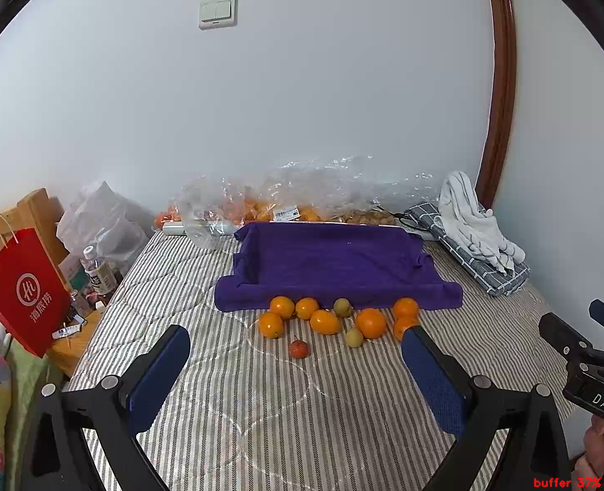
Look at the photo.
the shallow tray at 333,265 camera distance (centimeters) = 46.1
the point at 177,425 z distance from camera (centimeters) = 19.7
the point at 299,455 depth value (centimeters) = 18.6
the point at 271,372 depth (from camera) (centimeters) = 27.3
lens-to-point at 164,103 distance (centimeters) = 49.1
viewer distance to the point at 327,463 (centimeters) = 17.9
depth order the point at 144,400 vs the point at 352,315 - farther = point at 352,315
